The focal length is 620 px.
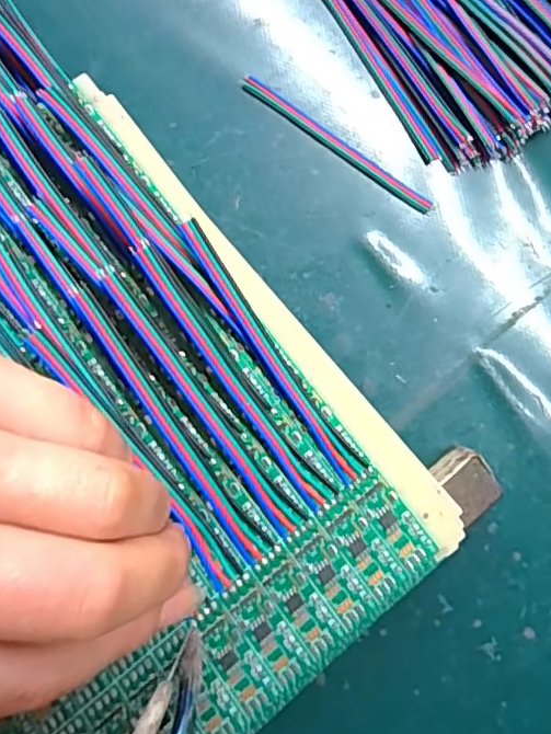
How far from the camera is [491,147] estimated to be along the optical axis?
0.775ft

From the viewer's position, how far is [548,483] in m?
0.24

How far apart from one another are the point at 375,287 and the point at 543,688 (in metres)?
0.16

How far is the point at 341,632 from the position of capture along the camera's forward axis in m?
0.20

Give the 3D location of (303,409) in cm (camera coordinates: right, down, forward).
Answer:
(1.0, 1.2, 19.8)

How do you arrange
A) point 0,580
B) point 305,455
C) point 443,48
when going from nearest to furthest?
point 0,580 → point 305,455 → point 443,48

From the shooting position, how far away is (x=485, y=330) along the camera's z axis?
243 mm

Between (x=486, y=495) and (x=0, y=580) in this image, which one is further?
(x=486, y=495)

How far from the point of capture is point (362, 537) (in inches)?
7.69

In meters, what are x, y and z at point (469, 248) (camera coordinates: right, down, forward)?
(0.081, -0.050, 0.245)

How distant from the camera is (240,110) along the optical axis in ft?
0.82

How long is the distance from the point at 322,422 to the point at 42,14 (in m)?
0.21

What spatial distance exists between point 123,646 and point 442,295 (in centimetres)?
16.1

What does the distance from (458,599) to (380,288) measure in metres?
0.12

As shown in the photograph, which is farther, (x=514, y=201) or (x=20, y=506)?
(x=514, y=201)

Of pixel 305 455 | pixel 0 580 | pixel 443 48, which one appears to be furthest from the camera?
pixel 443 48

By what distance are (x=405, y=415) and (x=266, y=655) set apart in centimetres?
9.6

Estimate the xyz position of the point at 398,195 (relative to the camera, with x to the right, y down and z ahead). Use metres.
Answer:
(0.051, -0.072, 0.245)

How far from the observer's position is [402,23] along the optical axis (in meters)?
0.23

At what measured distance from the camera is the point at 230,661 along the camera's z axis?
0.20 metres

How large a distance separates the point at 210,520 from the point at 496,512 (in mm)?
115

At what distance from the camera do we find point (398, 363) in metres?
0.24

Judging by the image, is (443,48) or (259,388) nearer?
(259,388)
